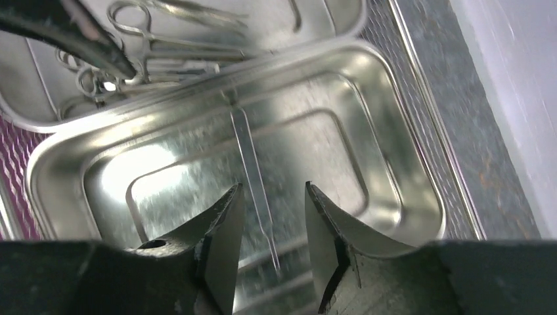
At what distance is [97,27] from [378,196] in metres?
0.220

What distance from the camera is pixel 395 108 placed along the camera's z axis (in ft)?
0.678

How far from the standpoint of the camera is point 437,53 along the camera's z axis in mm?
266

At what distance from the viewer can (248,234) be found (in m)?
0.218

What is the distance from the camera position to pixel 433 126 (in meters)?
0.186

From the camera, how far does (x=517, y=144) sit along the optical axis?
0.903 ft

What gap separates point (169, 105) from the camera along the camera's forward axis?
0.572 feet

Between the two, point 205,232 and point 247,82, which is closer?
point 205,232

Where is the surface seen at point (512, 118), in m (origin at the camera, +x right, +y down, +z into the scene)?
(0.231, -0.039, 0.276)

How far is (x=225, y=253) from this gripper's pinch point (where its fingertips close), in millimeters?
61

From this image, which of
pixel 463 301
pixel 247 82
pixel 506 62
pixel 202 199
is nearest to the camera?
pixel 463 301

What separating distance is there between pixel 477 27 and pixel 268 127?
23.5 centimetres

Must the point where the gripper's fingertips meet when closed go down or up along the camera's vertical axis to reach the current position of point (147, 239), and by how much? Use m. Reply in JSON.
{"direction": "down", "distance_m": 0.042}

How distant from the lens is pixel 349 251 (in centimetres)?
6.5

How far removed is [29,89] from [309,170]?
212mm

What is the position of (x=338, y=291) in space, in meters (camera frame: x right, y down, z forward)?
(0.015, 0.033, 0.069)

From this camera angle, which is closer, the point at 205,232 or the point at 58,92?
the point at 205,232

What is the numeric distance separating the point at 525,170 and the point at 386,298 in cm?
31.9

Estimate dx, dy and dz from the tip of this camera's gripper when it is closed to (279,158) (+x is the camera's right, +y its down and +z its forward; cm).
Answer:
(0.3, -1.7, 7.7)

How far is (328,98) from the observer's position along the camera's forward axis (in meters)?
0.238

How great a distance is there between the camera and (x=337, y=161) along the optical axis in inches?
9.23

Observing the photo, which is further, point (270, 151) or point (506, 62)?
point (506, 62)

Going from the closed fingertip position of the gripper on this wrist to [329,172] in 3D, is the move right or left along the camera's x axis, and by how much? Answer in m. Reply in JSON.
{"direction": "right", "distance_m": 0.044}

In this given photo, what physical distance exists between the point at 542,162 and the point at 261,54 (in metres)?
0.294

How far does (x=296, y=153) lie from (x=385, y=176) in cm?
8.0

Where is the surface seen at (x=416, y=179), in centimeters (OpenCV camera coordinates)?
(10.6, 1.6, 21.4)

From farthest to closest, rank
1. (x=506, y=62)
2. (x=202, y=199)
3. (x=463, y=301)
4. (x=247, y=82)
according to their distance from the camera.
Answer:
1. (x=506, y=62)
2. (x=202, y=199)
3. (x=247, y=82)
4. (x=463, y=301)
